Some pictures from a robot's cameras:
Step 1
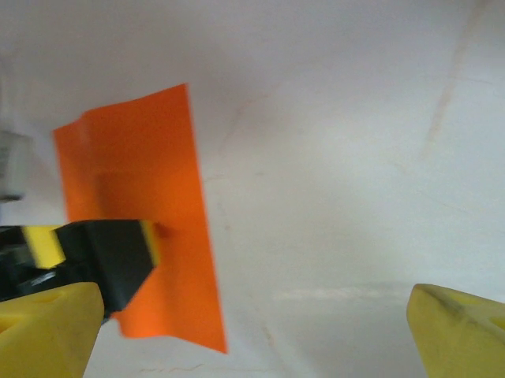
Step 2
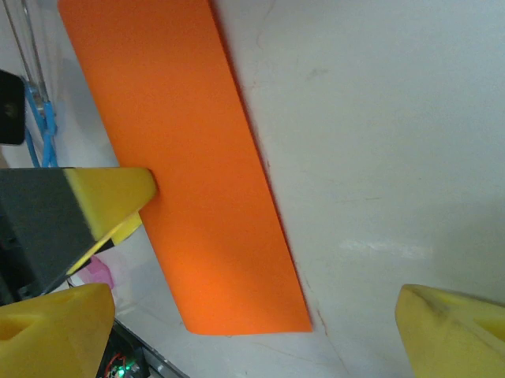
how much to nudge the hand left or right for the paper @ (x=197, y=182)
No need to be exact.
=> 3 cm left
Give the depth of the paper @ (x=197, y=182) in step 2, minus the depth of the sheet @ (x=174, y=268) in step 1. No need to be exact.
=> -9 cm
